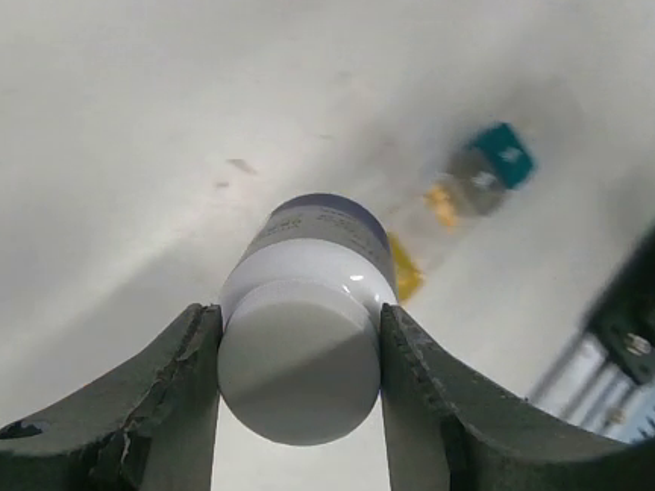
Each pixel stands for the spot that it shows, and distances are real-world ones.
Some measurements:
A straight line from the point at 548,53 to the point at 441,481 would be 41.6 cm long.
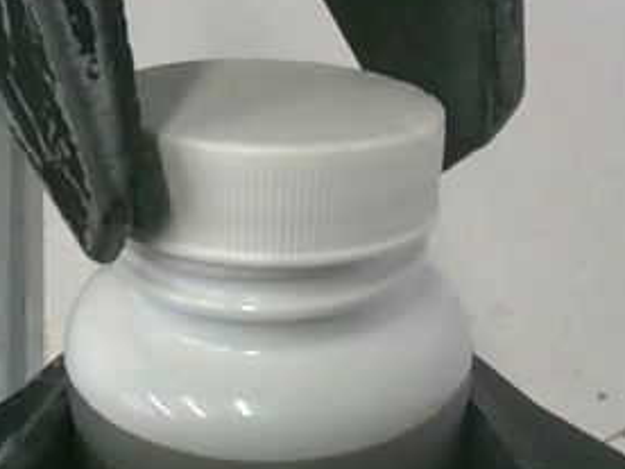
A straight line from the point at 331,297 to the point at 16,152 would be 40.0 cm long.
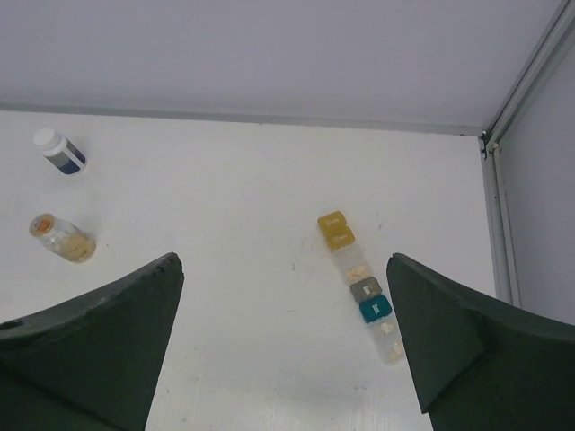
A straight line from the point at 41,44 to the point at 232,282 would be 56.9 cm long.
